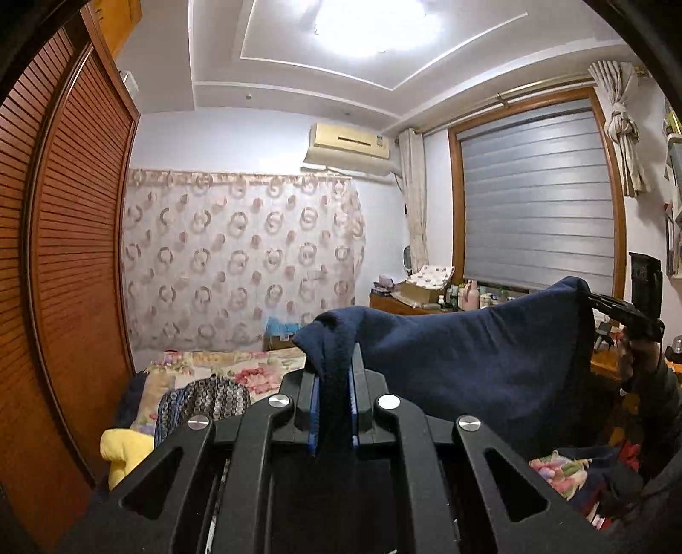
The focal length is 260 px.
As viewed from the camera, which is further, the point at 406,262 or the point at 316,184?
the point at 406,262

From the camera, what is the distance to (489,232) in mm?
1731

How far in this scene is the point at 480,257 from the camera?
1.832 m

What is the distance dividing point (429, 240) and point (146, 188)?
247.8 cm

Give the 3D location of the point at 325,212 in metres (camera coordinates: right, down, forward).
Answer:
(-0.070, -0.659, 2.235)

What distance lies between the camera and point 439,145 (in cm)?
202.3

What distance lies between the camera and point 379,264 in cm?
250.4

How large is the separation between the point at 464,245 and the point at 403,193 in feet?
2.982

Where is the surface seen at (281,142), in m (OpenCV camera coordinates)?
(-0.449, -1.252, 1.992)

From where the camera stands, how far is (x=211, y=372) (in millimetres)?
1209

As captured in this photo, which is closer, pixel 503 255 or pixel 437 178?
pixel 503 255

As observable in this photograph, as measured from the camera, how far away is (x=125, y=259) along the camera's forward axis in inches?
61.91

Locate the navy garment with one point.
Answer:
[469, 367]

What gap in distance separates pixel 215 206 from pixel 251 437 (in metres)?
2.123

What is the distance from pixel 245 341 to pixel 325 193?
1.443m

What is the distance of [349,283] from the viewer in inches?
93.71

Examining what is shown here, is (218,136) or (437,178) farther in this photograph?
(437,178)

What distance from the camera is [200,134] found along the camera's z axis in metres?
1.700
